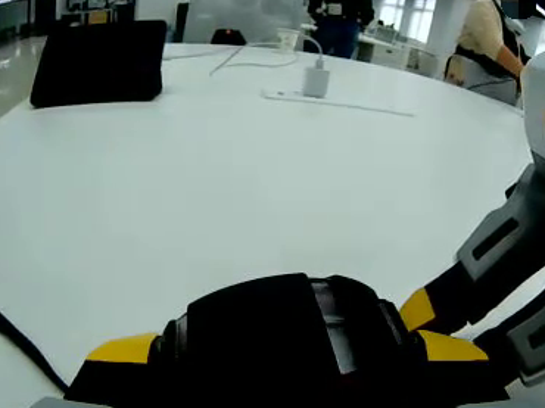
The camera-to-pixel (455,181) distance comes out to fourteen inches.
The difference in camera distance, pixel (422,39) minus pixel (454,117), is one hundred seventy inches.
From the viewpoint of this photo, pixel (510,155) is nineteen inches away.
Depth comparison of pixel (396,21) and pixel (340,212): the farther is pixel (396,21).
